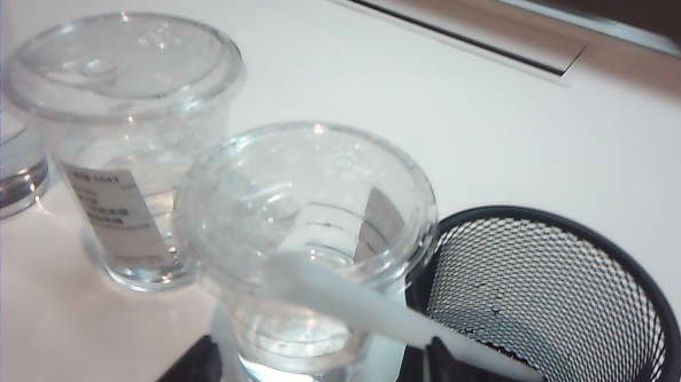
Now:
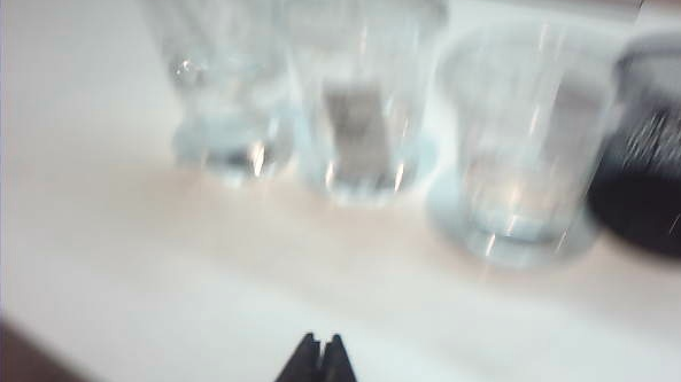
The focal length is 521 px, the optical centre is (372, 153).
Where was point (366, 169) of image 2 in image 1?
[139, 261]
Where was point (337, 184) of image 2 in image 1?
[110, 265]
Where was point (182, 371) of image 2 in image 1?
out of view
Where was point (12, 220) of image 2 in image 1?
out of view
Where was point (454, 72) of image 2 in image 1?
[205, 181]
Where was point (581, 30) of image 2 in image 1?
[496, 88]
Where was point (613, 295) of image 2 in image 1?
out of view
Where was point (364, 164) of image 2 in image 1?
[134, 253]
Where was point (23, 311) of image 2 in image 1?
out of view
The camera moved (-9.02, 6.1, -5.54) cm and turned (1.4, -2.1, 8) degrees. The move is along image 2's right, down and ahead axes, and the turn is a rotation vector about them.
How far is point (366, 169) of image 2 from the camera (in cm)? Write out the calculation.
Match in image 1: (139, 261)
Lens distortion: small
Corrected for the turn = (139, 261) rotated by (-1.4, 2.1, -8) degrees = (178, 302)
Disparity in x = 178 − 366 = -188 px
Pixels from centre = 178 − 372 = -194 px
Depth = (focal length × move right − pixels from centre × move ahead) / disparity = (521 × (-9.02) − (-194) × (-5.54)) / (-188) = (-4699.42 − 1074.76) / (-188) = -5774.18 / (-188) = 30.7 cm
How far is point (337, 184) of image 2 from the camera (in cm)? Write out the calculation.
Match in image 1: (110, 265)
Lens distortion: small
Corrected for the turn = (110, 265) rotated by (-1.4, 2.1, -8) degrees = (151, 310)
Disparity in x = 151 − 337 = -186 px
Pixels from centre = 151 − 372 = -221 px
Depth = (focal length × move right − pixels from centre × move ahead) / disparity = (521 × (-9.02) − (-221) × (-5.54)) / (-186) = (-4699.42 − 1224.34) / (-186) = -5923.76 / (-186) = 31.8 cm
